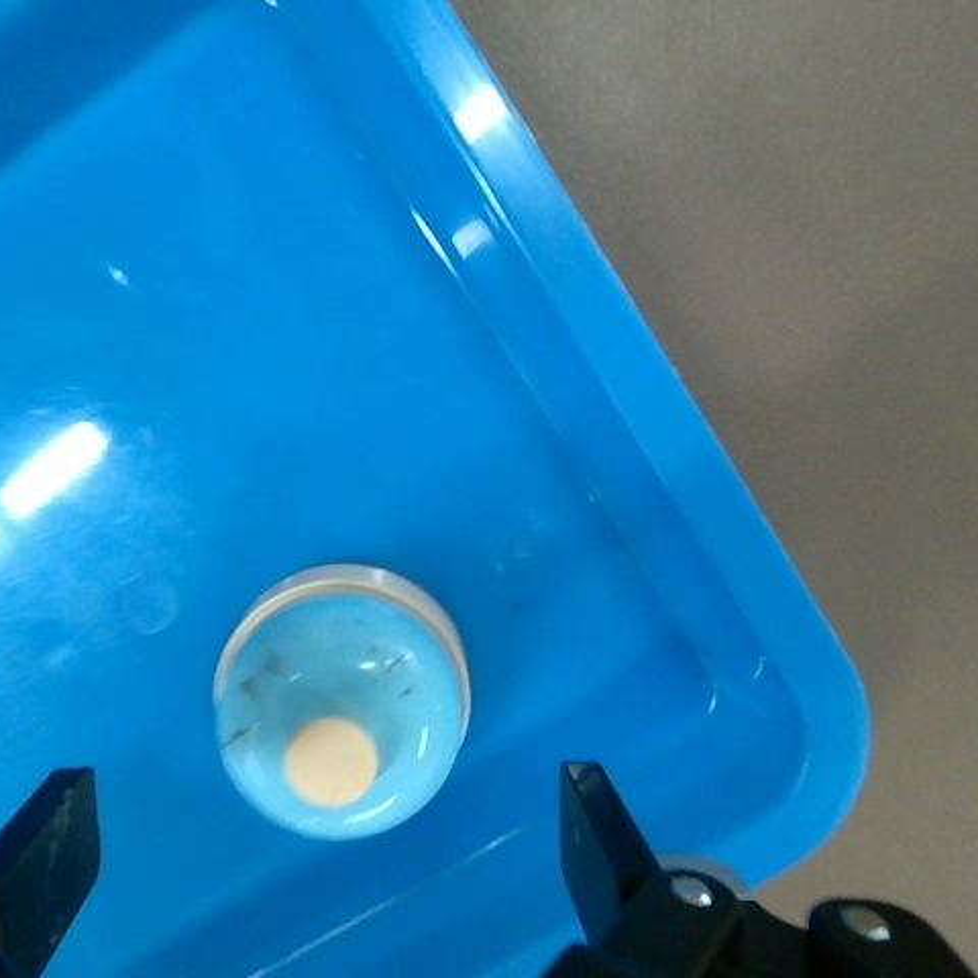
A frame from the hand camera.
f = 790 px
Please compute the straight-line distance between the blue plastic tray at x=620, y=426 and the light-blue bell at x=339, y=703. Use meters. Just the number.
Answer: 0.086
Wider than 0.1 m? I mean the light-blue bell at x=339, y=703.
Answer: no
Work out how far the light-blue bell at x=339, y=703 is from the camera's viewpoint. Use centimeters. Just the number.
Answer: 17.4
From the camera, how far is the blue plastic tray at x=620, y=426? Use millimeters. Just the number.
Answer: 170
